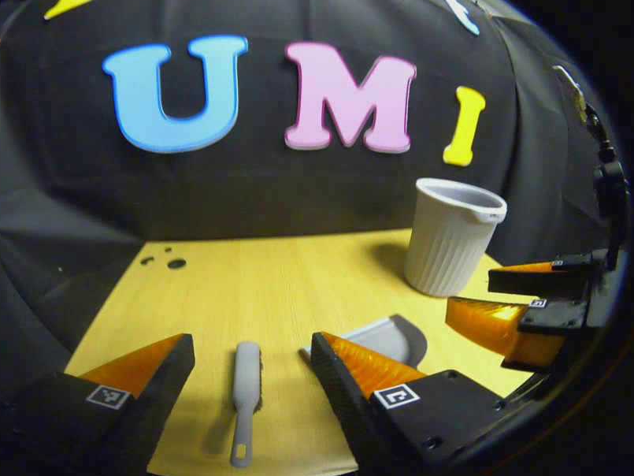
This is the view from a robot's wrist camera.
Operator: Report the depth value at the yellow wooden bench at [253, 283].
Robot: It's 564 mm away.
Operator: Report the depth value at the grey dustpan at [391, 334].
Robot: It's 436 mm away.
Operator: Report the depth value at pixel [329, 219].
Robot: It's 737 mm away.
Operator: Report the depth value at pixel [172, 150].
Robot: It's 463 mm away.
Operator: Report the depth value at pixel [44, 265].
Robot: It's 353 mm away.
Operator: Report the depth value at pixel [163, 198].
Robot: It's 535 mm away.
